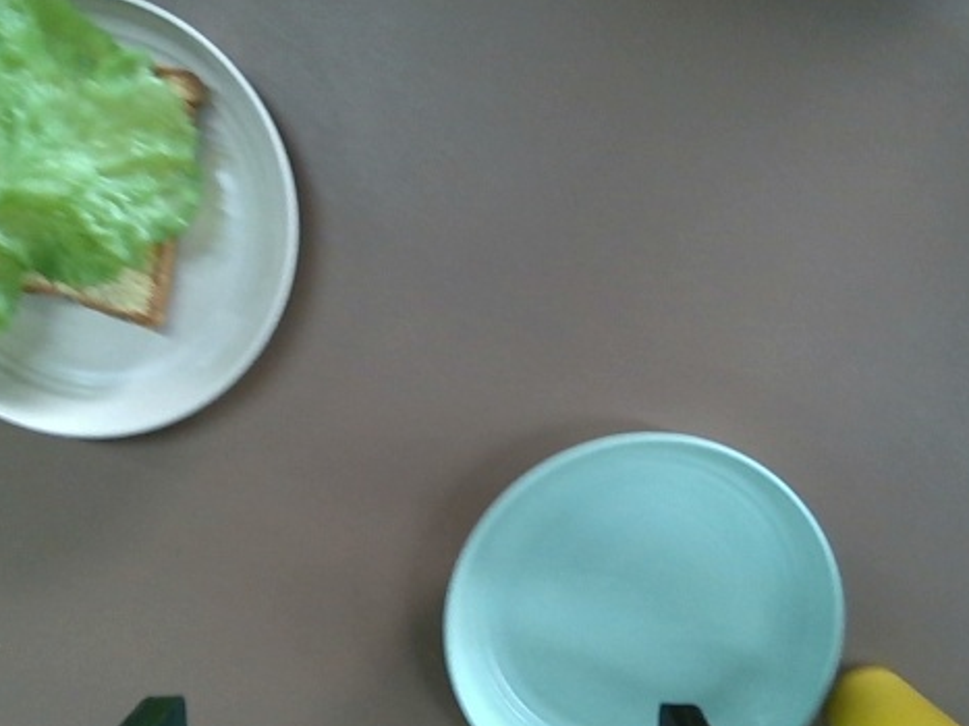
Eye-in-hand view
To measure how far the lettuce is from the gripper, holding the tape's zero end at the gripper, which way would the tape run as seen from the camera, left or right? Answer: Left
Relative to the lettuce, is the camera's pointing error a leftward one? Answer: No
